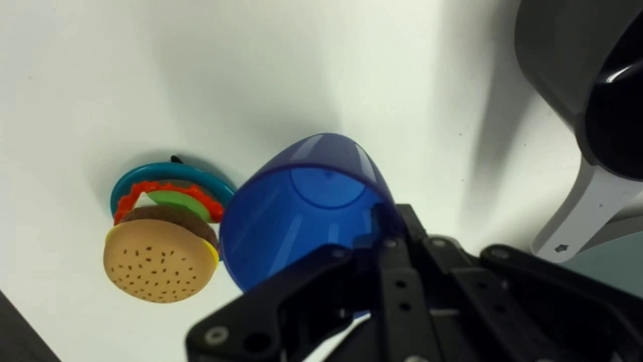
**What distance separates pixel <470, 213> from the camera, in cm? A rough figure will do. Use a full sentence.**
In this image, the depth of pixel <470, 213> is roughly 28 centimeters.

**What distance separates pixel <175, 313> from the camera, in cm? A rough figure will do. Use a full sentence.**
In this image, the depth of pixel <175, 313> is roughly 34 centimeters.

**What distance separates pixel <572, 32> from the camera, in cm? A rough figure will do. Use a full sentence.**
In this image, the depth of pixel <572, 32> is roughly 15 centimeters.

